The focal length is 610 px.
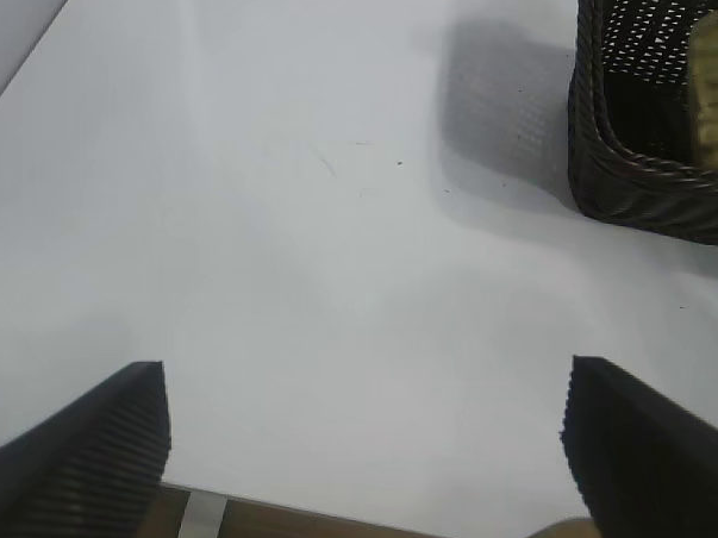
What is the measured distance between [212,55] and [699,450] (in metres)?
0.482

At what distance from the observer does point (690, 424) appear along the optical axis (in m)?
0.092

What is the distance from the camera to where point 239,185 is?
1.432 ft

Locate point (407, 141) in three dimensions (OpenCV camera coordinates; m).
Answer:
(0.037, -0.098, 0.466)

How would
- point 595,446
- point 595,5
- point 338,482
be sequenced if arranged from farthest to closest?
point 595,5 > point 338,482 > point 595,446

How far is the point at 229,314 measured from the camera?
1.277ft

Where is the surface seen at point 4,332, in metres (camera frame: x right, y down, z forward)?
(-0.211, 0.038, 0.376)

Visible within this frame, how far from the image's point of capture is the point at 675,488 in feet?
0.280

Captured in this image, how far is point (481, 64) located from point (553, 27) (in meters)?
0.083

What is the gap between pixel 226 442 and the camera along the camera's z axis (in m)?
0.353

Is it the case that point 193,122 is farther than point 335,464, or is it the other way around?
point 193,122

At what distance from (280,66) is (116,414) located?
0.434 m

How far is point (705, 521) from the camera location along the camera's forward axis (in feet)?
0.257

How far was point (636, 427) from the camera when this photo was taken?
9.6cm

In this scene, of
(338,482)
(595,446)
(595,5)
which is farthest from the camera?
(595,5)

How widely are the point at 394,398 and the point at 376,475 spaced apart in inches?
1.79

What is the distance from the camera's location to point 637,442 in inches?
3.77

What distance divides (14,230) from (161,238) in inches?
3.66

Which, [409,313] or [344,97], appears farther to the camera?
[344,97]

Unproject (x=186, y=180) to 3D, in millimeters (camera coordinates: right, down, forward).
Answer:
(-121, -62, 435)

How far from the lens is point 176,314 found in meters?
0.387

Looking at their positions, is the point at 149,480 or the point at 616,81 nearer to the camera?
the point at 149,480

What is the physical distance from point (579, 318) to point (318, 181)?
0.664 feet
